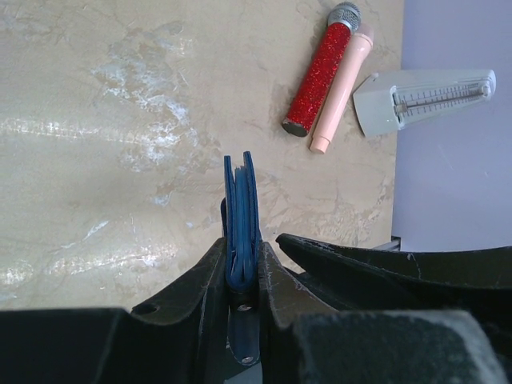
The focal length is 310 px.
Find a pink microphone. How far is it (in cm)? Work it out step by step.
Pixel: (344, 88)
Opposite edges: (313, 151), (368, 26)
Span in pixels = sqrt((368 - 313)^2 + (151 - 26)^2) = 137 px
True span ≈ 23.0 cm
Depth = focal length * true span / span in pixels = 310 * 23.0 / 137 = 52.0 cm
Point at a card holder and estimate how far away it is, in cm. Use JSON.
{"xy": [240, 208], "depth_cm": 13.5}
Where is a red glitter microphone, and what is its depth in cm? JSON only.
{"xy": [320, 68], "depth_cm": 45.8}
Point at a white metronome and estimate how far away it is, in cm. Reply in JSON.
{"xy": [425, 100], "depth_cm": 51.4}
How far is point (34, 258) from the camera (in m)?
0.273
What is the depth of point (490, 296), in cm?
10.0
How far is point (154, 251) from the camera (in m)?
0.346
